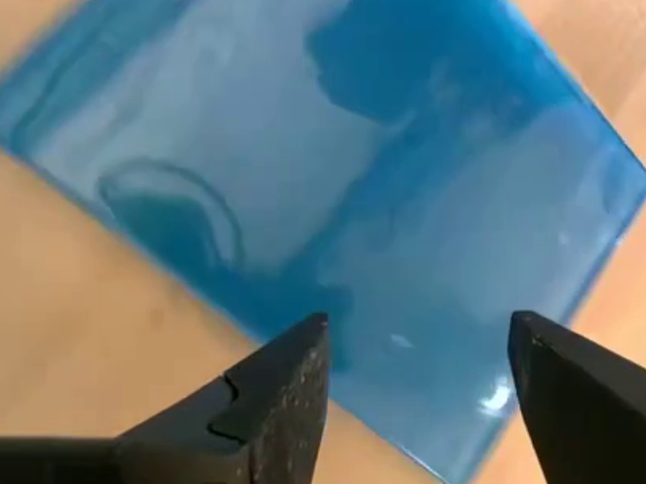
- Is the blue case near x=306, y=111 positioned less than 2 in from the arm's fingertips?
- No
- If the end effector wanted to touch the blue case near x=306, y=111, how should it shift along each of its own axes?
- 1.0 in to the left / 1.5 in up / 2.6 in forward
